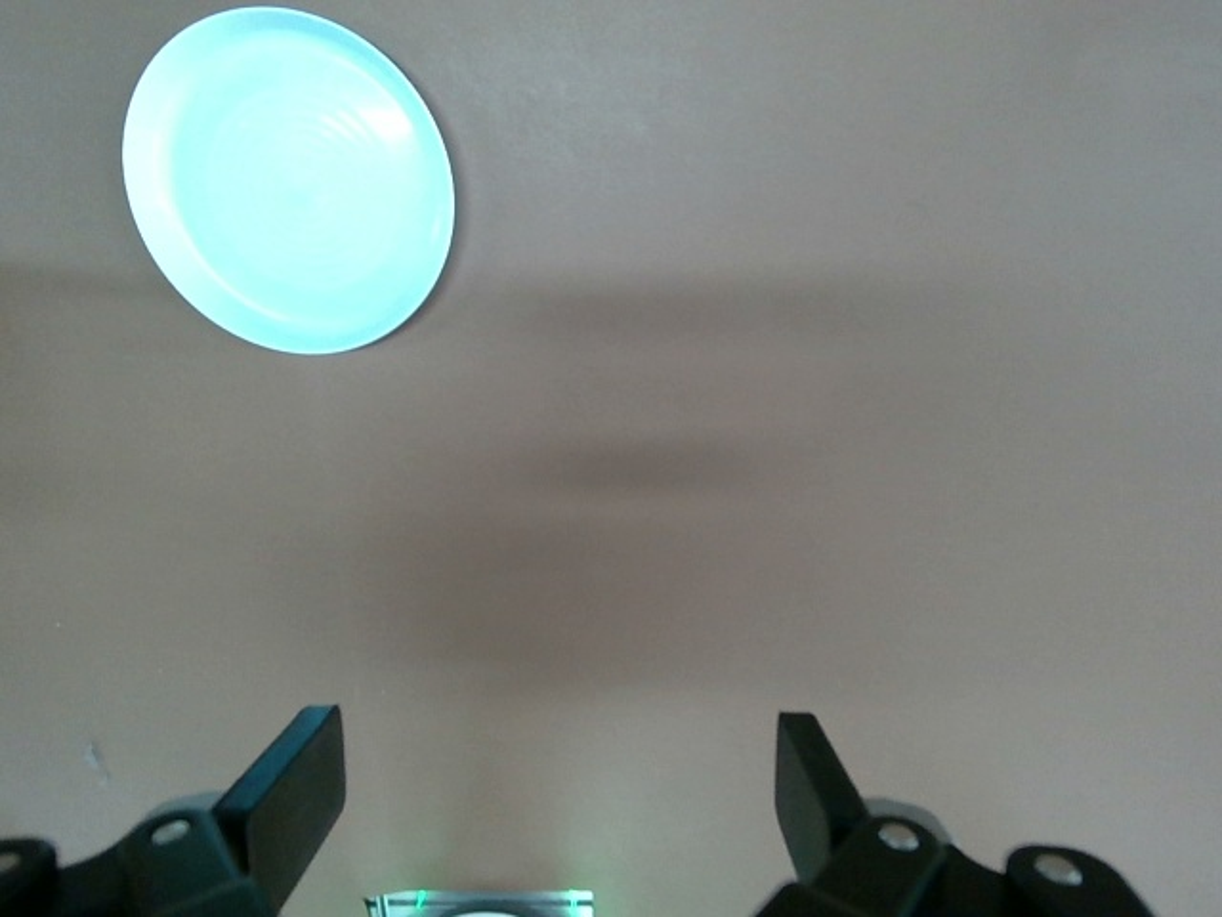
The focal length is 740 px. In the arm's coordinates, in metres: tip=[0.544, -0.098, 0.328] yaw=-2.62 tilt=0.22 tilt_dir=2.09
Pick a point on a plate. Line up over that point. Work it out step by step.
Plate: pixel (291, 180)
Spot straight below the gripper: (593, 386)
Offset right in the picture ≈ -0.175 m
Offset up in the picture ≈ 0.126 m
Picture right, in the arm's axes = (cos(yaw), sin(yaw)) = (cos(-2.62), sin(-2.62)) = (-0.867, -0.498)
Picture up, in the arm's axes = (-sin(yaw), cos(yaw)) = (0.498, -0.867)
Move = offset right × picture right + offset up × picture up = -0.175 × (-0.867, -0.498) + 0.126 × (0.498, -0.867) = (0.214, -0.022) m
Goal = tip + move = (0.544, -0.098) + (0.214, -0.022) = (0.758, -0.120) m
Distance to move = √(0.214² + (-0.022)²) = 0.215 m
Lined up before the move (within 0.02 m)? 0.215 ≥ 0.02, so no
